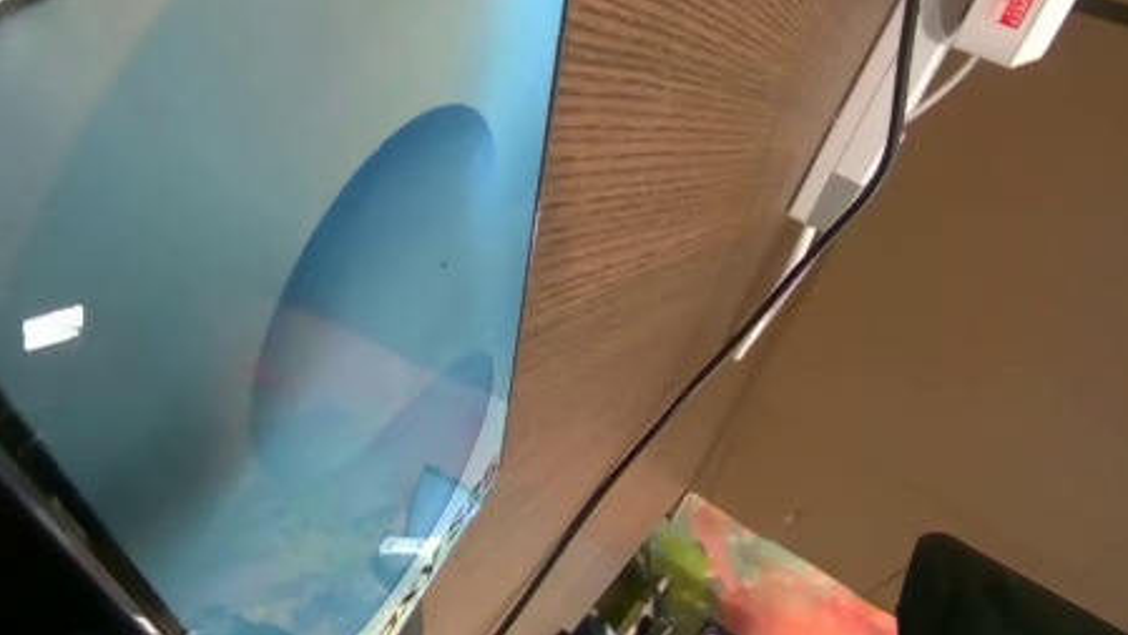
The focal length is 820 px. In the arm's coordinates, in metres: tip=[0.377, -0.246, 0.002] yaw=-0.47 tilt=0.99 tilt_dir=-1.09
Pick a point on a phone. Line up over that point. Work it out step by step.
Phone: at (270, 259)
Where the gripper would land: (346, 417)
Error right in the image ~ -0.002 m
Error up in the image ~ 0.036 m
Image right, in the arm's axes = (cos(yaw), sin(yaw)) = (cos(-0.47), sin(-0.47)) = (0.892, -0.453)
Image up, in the arm's axes = (-sin(yaw), cos(yaw)) = (0.453, 0.892)
Move = error right * image right + error up * image up = -0.002 * (0.892, -0.453) + 0.036 * (0.453, 0.892) = (0.015, 0.033) m
Target = tip + move = (0.377, -0.246) + (0.015, 0.033) = (0.392, -0.213) m
Length of the move = sqrt(0.015**2 + 0.033**2) = 0.036 m
Lined up before the move (within 0.02 m)? 0.036 >= 0.02, so no
